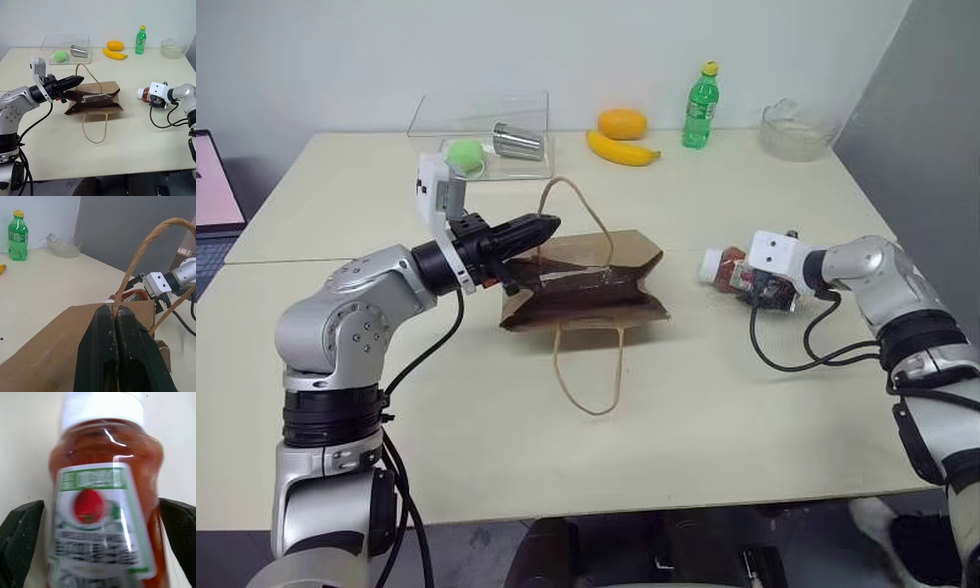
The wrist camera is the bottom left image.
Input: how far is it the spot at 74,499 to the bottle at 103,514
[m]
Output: 0.014 metres
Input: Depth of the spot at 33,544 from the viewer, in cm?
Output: 7.8 centimetres
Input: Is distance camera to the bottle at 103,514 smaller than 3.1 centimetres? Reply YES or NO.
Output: NO
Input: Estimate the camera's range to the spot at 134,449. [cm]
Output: 7.2 centimetres
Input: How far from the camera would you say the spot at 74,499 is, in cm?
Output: 7.3 centimetres
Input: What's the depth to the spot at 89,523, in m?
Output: 0.070 metres
